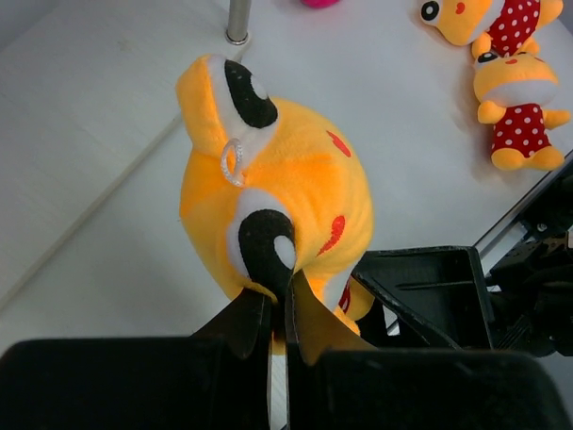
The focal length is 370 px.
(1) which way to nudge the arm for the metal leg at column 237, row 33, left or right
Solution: left
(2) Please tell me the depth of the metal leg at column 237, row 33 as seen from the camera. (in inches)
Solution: roughly 18.2 in
